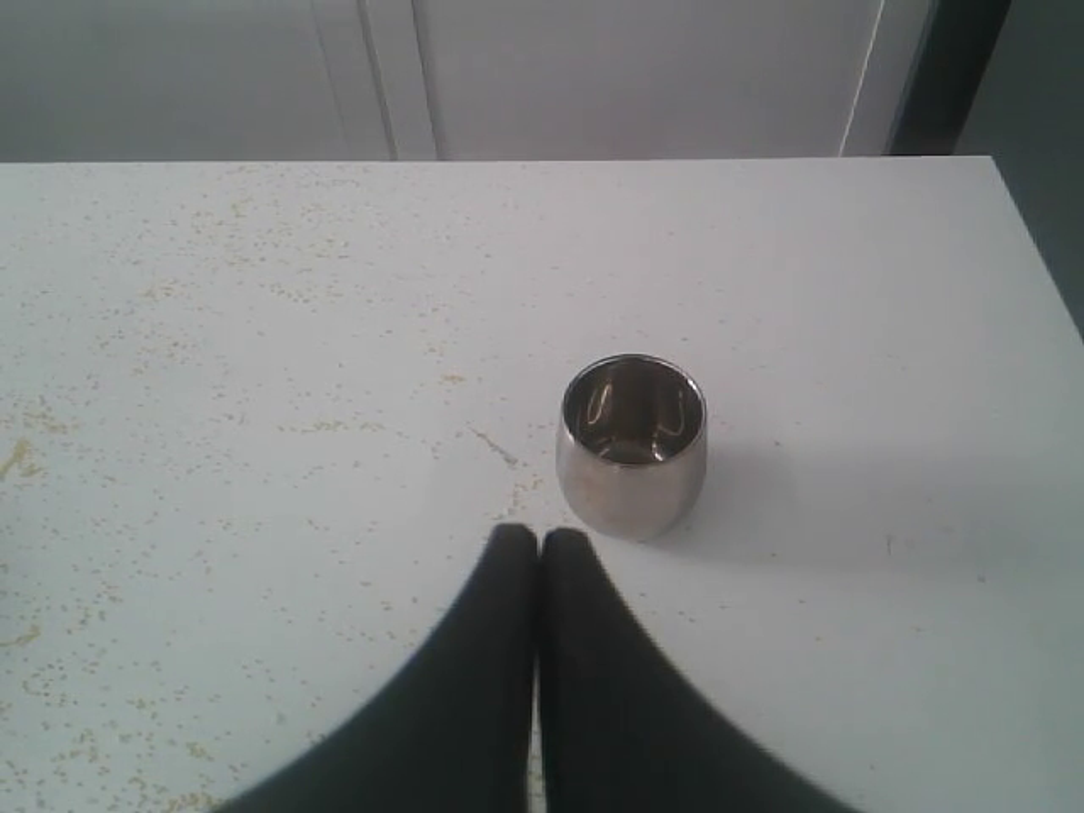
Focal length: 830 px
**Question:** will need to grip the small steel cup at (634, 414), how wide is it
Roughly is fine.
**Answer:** 7 centimeters

